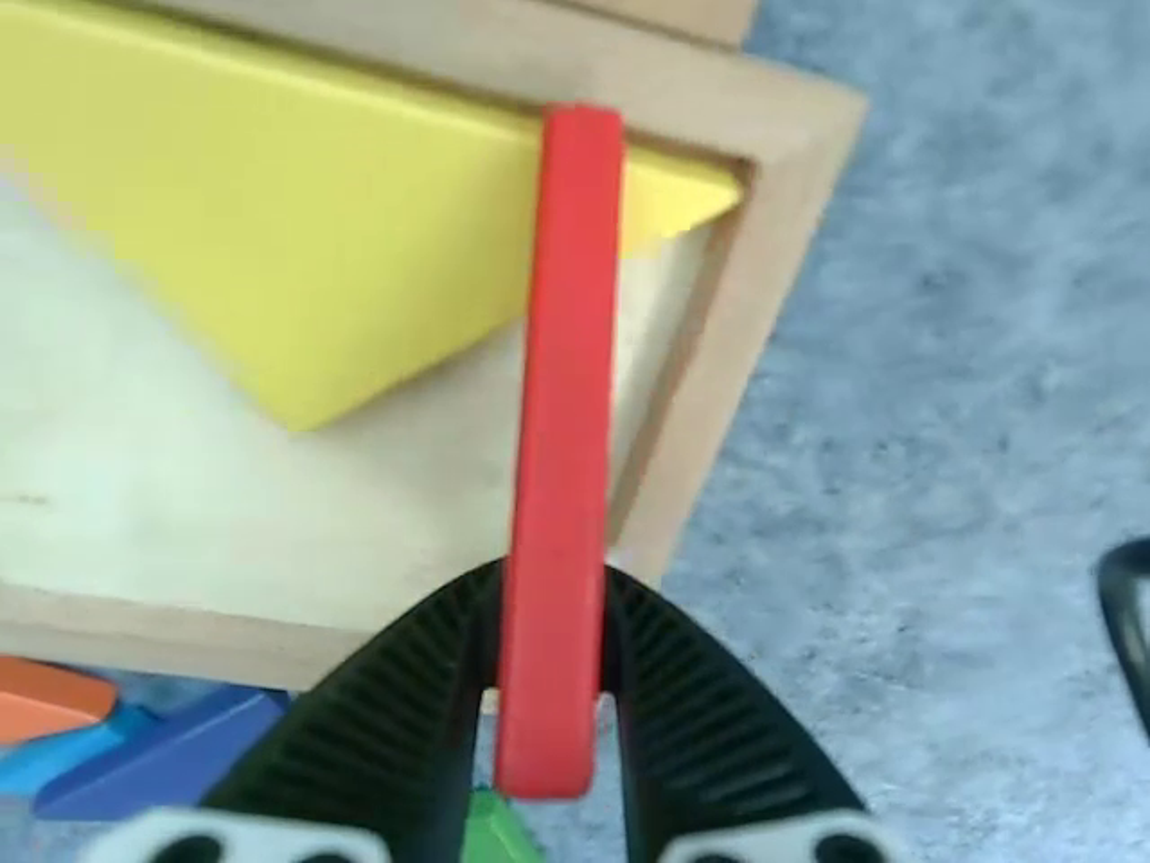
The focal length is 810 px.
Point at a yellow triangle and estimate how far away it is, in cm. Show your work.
Position in the image: (308, 232)
Opposite edges: (209, 351), (289, 50)
Size in pixels = sqrt((289 - 209)^2 + (351 - 50)^2) = 311 px
True size ≈ 3.9 cm
Distance = focal length * true size / size in pixels = 810 * 3.9 / 311 = 10.2 cm
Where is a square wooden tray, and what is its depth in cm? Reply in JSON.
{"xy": [753, 326], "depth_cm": 10.7}
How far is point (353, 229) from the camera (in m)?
0.096
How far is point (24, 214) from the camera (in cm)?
10.1
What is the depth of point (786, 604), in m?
0.153
